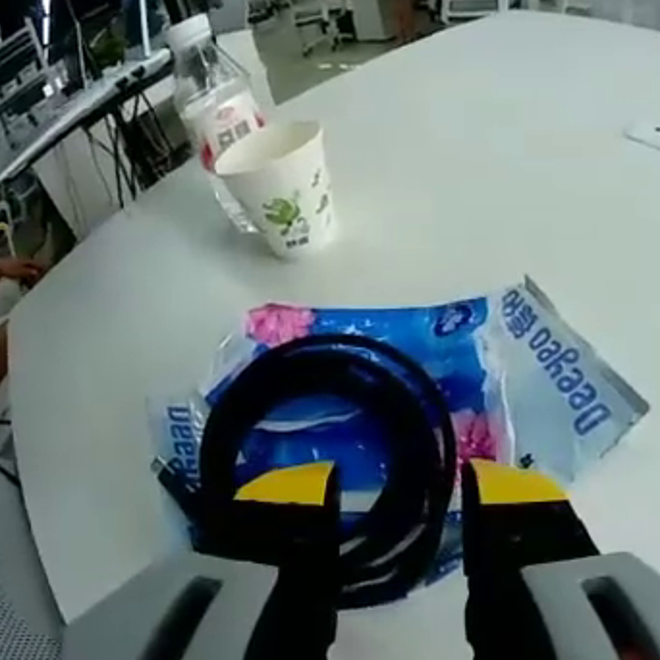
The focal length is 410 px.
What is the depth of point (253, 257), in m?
0.29
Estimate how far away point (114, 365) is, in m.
0.24
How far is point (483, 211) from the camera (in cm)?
27.9
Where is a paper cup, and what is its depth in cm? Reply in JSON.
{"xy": [275, 168], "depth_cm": 22.0}
